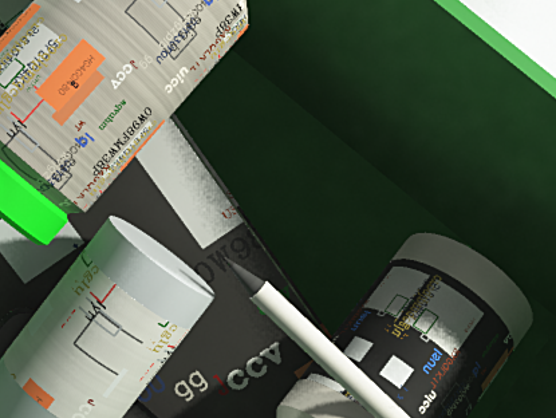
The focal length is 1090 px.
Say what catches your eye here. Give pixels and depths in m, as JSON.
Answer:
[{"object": "pen", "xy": [344, 373], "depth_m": 0.404}, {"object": "bottle", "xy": [81, 362], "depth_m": 0.390}]

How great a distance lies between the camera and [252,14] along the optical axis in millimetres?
518

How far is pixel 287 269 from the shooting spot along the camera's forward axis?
57.3cm

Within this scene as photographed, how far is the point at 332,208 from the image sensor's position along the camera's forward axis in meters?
0.58

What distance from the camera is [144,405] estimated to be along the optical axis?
17.89 inches

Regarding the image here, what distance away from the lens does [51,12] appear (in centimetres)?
37.2

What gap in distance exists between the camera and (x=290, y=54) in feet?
1.73

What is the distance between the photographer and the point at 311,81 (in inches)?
21.23

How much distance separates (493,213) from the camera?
0.51m
